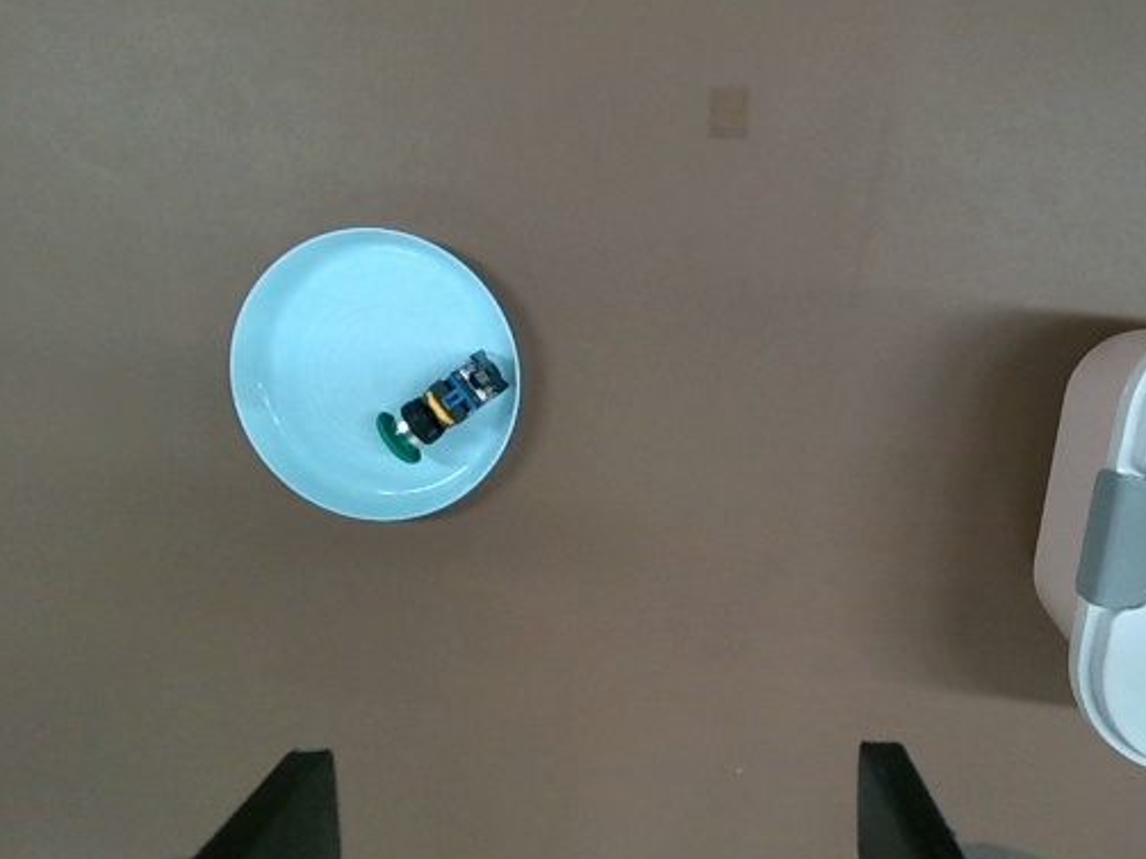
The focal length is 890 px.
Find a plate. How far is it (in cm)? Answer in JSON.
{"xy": [324, 349], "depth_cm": 56.7}
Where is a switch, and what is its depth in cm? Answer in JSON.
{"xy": [440, 408], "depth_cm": 53.3}
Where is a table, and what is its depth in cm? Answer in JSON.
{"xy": [598, 782], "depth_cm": 61.3}
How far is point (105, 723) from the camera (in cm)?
62.4
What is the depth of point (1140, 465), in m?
0.404
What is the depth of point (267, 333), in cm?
56.2
